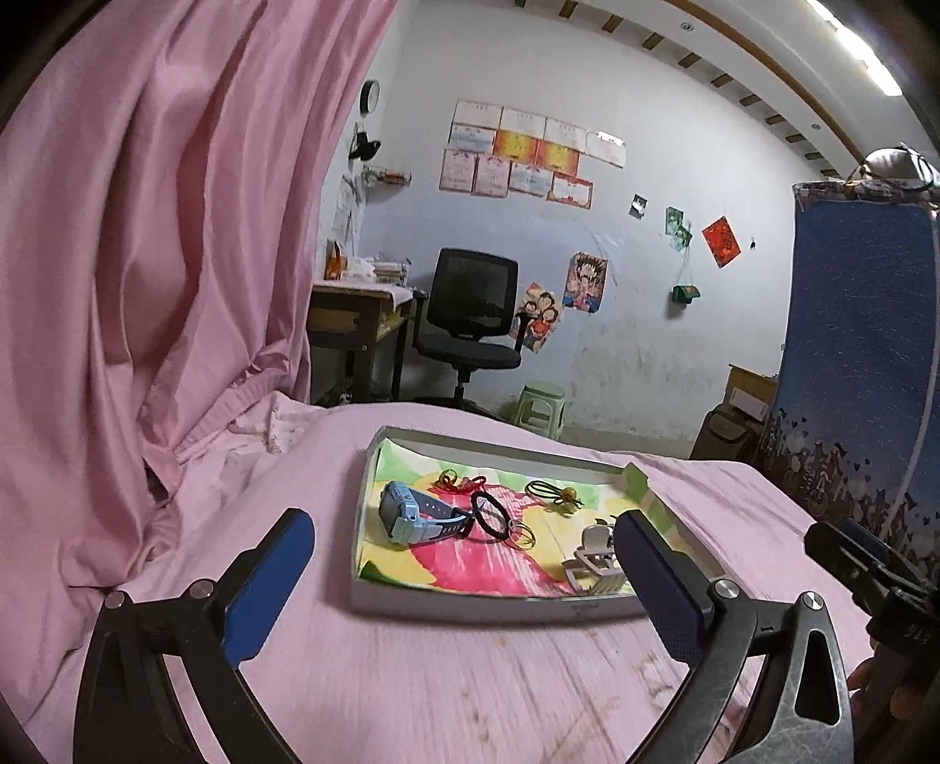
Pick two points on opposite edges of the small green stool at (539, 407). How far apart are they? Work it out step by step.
Actual span ~ 25.6 cm
Edges: (518, 402), (563, 414)
Span in pixels = sqrt((563 - 518)**2 + (414 - 402)**2) = 47 px
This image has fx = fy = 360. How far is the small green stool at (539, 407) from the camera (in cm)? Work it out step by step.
Distance from the camera = focal length * actual span / span in pixels = 360 * 25.6 / 47 = 196.1 cm
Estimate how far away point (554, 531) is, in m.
0.342
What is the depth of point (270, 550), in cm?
7.9
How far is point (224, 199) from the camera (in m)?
0.506
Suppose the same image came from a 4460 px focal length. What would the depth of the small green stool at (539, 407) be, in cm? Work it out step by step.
Distance from the camera = focal length * actual span / span in pixels = 4460 * 25.6 / 47 = 2429.3 cm
